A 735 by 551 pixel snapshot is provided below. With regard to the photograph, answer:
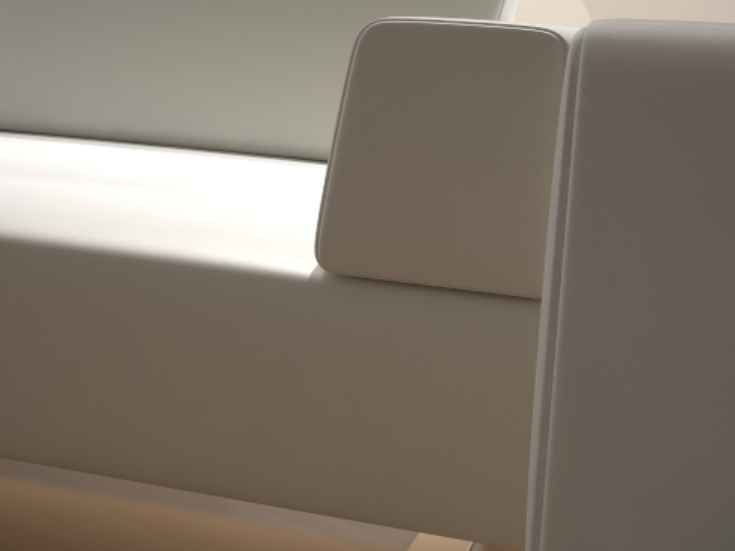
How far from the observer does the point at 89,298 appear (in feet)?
3.59

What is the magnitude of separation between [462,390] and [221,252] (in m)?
0.22

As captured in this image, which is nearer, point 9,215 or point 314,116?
point 9,215

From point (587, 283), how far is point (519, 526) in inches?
24.0

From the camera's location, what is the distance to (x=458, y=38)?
978 millimetres

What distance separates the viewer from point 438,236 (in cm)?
101

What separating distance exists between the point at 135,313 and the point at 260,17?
0.69m

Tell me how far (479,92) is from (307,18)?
2.36ft

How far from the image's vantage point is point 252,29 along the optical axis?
167cm

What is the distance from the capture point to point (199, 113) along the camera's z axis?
169 cm

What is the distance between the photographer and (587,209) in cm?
45

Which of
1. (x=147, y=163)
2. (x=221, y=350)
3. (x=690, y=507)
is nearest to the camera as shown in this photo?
(x=690, y=507)

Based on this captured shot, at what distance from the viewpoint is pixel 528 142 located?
975mm

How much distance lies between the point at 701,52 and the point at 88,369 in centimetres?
76

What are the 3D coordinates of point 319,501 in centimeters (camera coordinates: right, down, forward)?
(-4, 17, 107)

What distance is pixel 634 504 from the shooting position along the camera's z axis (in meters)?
0.45

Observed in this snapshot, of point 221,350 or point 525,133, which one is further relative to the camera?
point 221,350

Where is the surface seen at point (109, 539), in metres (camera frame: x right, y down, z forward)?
(-0.28, 0.28, 1.49)

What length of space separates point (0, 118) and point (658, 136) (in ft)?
4.82

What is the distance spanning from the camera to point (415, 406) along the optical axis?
1.03 m

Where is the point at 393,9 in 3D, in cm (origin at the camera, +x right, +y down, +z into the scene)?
(3, -33, 163)

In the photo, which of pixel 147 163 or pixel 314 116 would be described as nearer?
pixel 147 163

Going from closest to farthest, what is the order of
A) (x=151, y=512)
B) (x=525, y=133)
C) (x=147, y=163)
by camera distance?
(x=525, y=133), (x=147, y=163), (x=151, y=512)
